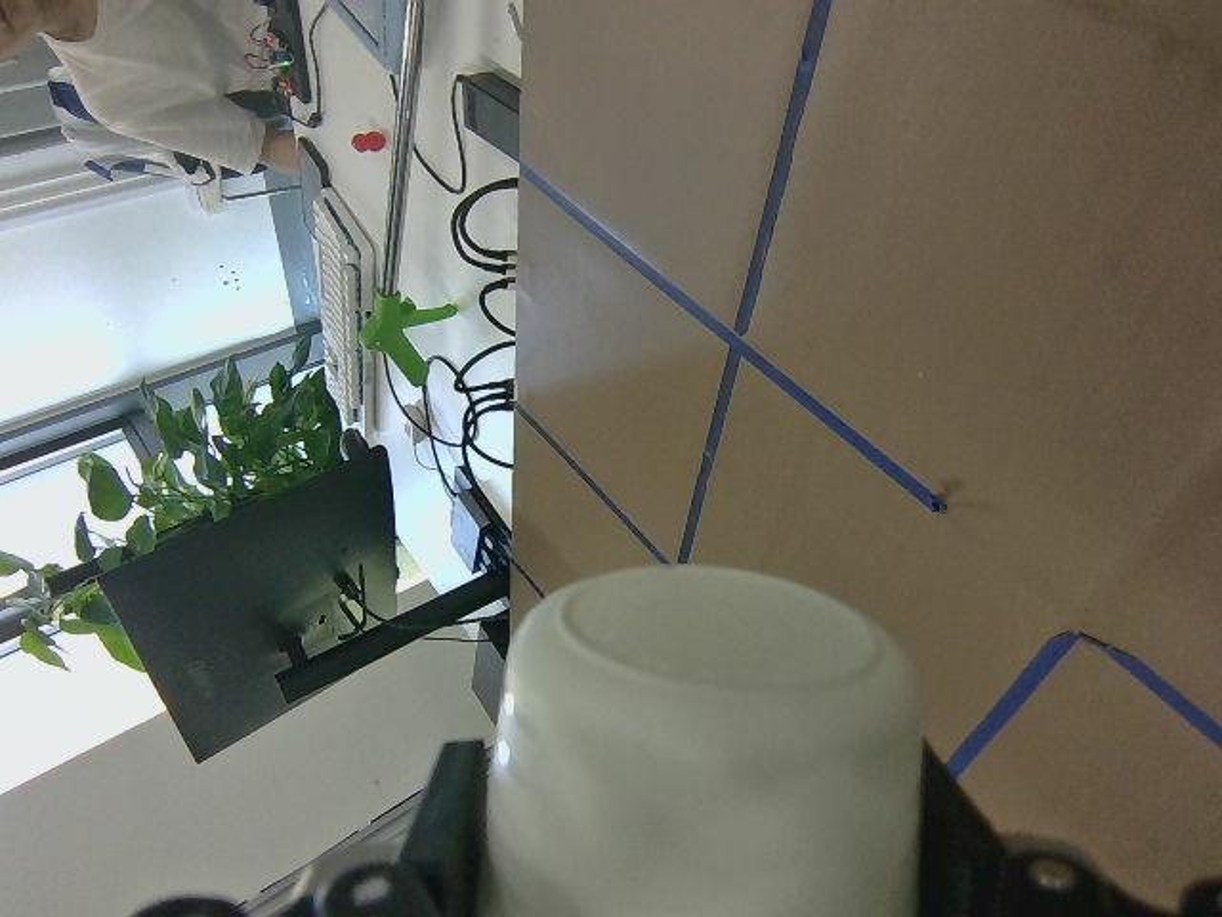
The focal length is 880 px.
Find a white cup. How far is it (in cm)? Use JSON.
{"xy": [707, 755], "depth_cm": 10.7}
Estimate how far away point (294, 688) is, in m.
1.098
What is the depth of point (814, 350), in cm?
49.1
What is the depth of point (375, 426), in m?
1.476
